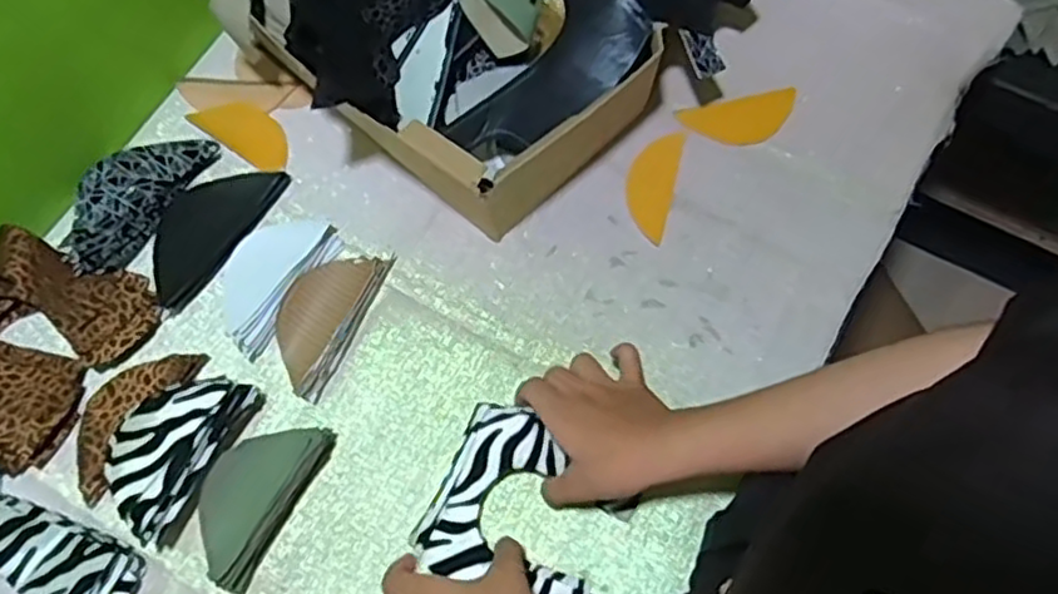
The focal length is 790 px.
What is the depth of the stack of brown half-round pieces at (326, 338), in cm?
62.8
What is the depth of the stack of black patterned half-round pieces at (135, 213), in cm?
66.1
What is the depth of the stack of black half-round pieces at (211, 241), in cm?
66.0
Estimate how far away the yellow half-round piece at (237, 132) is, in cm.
69.4
